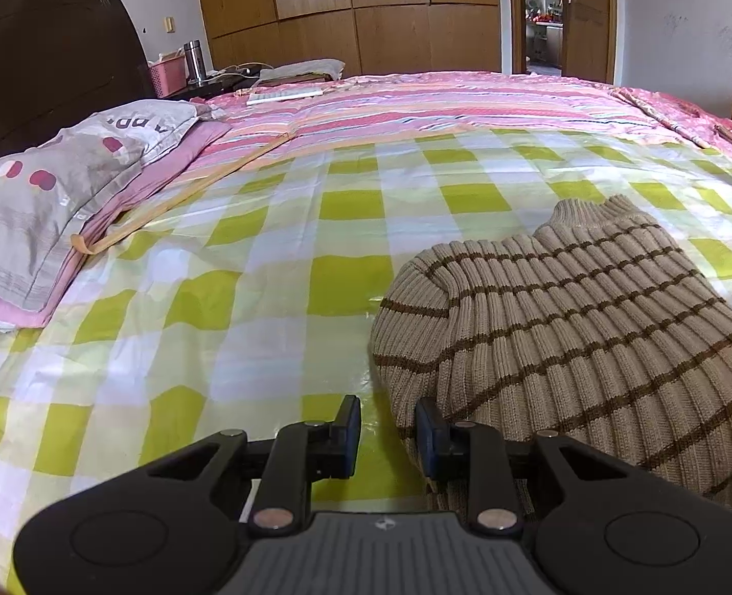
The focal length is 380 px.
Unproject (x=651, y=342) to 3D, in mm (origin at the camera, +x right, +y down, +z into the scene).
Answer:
(120, 17, 127)

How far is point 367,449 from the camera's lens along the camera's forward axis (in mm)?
169

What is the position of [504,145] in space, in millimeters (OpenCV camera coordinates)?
(178, -201, 448)

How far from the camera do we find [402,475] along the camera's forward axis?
15.8cm

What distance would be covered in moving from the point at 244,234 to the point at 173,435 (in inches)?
7.79

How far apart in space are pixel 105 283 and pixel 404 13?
7.002 ft

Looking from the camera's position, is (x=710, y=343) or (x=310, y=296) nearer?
(x=710, y=343)

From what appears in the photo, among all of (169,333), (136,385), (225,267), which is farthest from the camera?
(225,267)

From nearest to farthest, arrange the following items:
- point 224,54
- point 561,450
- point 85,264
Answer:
point 561,450
point 85,264
point 224,54

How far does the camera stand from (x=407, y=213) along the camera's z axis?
1.055 ft

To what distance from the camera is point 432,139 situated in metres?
0.489

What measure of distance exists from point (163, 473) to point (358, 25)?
2.273 metres

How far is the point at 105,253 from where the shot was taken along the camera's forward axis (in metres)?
0.349

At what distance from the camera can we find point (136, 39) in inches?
36.33

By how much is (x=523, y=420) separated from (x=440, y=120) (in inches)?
22.94

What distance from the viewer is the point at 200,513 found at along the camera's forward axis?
56 mm

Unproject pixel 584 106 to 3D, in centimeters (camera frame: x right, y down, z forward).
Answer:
(47.7, -43.6, 67.0)

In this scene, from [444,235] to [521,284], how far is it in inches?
4.93

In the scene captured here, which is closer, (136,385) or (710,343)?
(710,343)

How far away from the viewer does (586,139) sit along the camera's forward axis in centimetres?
45.9

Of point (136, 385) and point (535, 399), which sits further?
point (136, 385)

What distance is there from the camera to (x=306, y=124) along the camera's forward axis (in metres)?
0.683

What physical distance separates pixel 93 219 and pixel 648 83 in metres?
3.242
